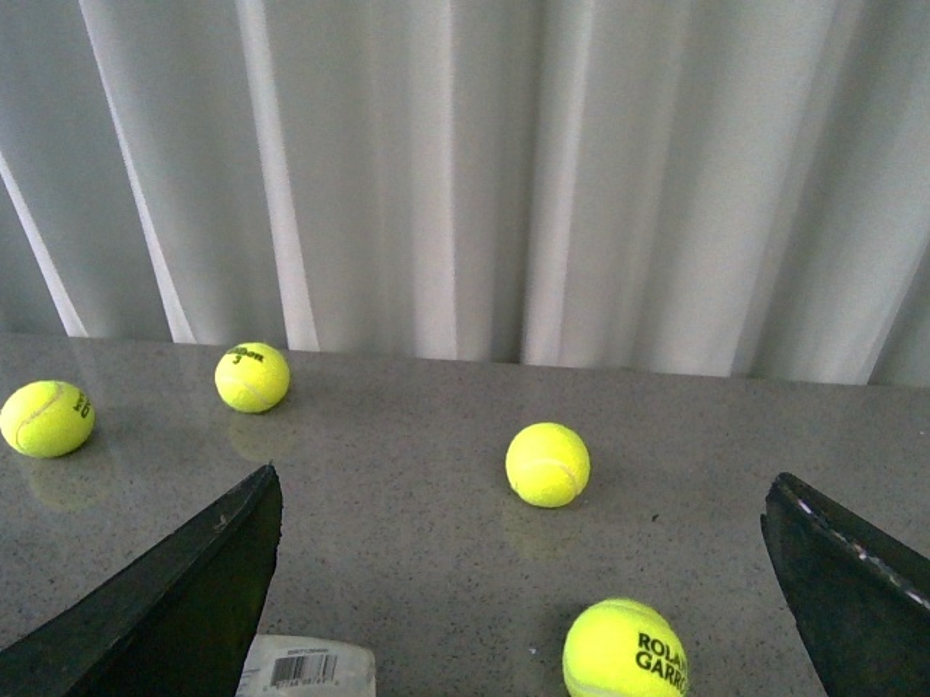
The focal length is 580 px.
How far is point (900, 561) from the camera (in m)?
0.075
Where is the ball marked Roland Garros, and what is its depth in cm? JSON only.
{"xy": [625, 648], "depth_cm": 29.7}
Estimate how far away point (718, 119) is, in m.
0.533
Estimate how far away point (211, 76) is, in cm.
55.2
